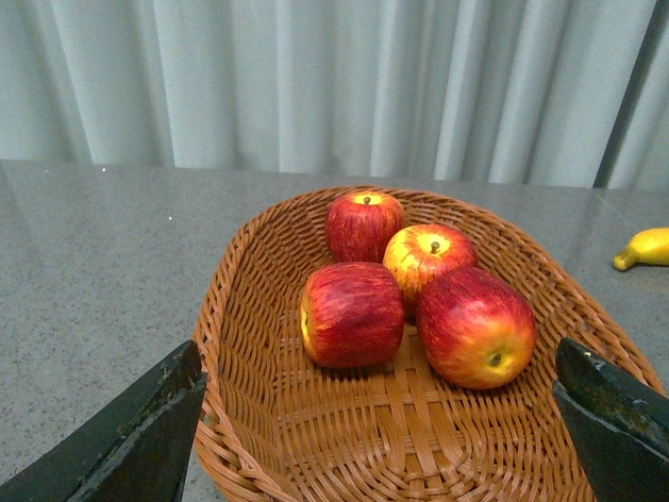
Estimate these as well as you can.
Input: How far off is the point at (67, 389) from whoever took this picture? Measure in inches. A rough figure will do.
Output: 11 in
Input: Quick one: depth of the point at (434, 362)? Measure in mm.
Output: 264 mm
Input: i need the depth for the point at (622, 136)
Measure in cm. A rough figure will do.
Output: 63 cm
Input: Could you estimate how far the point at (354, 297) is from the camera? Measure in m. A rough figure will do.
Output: 0.25 m
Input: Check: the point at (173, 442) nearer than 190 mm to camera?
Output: Yes
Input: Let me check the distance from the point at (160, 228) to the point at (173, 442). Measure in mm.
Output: 438 mm
